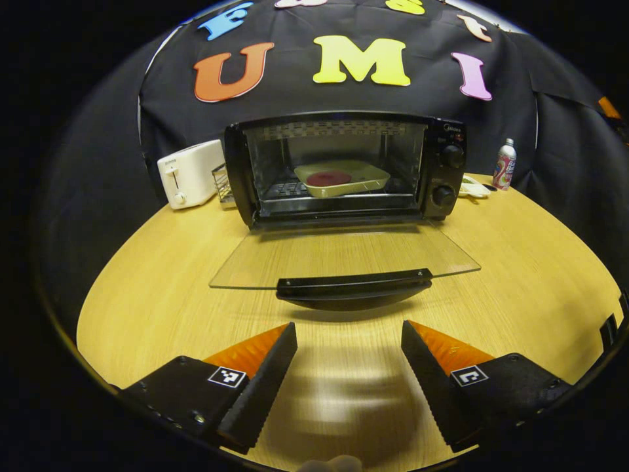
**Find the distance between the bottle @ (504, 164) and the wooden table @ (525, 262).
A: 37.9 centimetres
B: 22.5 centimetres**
A

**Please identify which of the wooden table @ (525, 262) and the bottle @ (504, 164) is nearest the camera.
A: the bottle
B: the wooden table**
B

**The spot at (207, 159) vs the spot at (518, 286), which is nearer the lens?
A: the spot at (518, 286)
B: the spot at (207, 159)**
A

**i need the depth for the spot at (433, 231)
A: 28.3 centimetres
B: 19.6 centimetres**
A

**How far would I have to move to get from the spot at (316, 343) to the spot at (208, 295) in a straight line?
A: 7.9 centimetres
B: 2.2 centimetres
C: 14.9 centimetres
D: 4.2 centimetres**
C

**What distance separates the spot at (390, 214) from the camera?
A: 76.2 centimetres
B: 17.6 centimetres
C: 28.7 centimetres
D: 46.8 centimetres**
C

